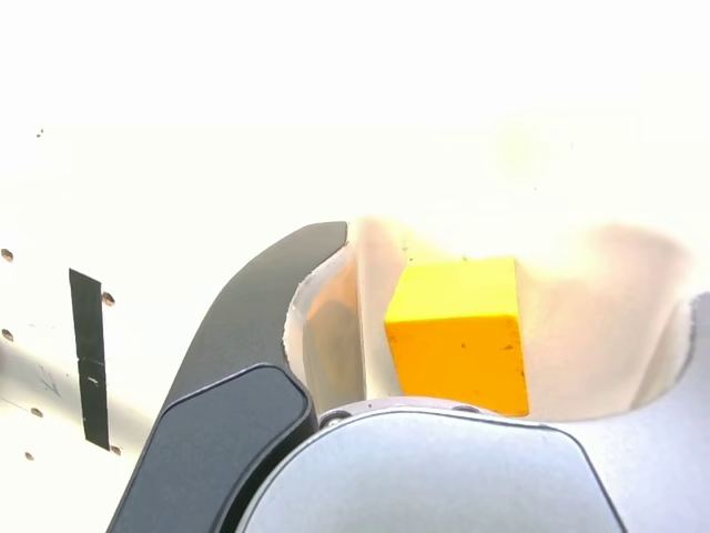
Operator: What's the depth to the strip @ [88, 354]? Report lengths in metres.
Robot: Around 0.255m
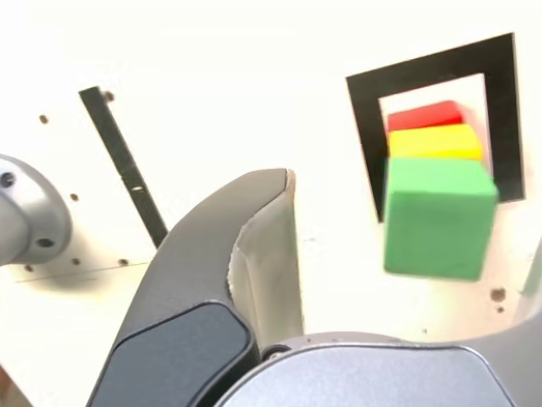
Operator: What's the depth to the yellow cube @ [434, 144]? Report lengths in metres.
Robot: Around 0.191m
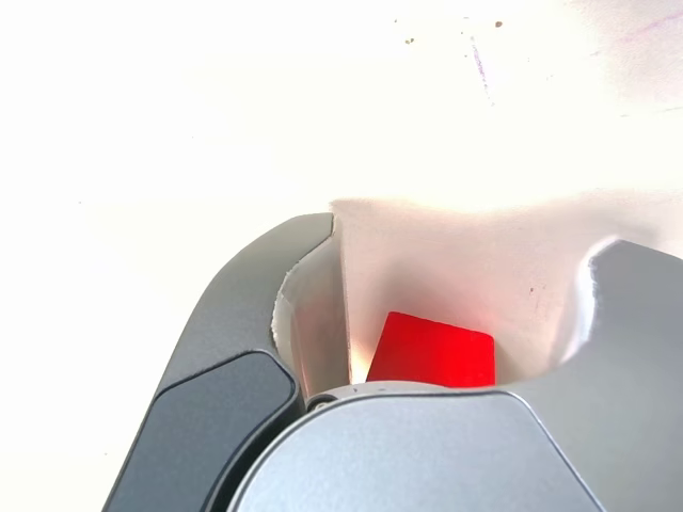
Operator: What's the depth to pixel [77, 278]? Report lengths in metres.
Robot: Around 0.213m
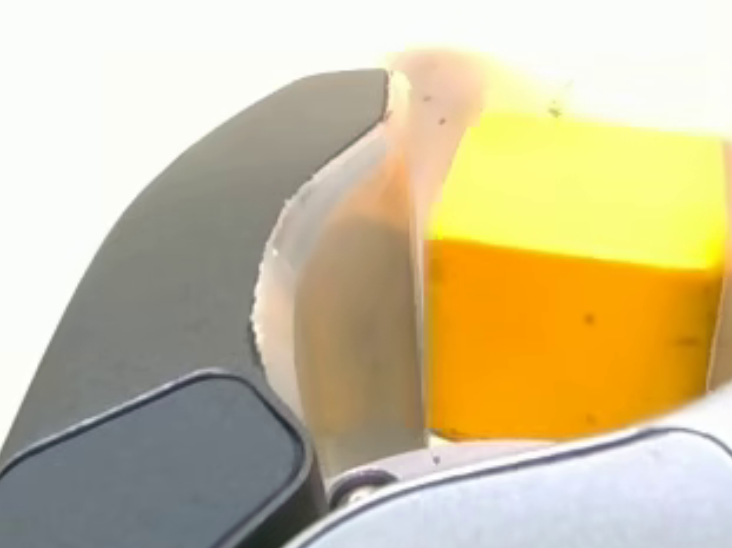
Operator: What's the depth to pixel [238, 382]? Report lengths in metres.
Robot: Around 0.075m
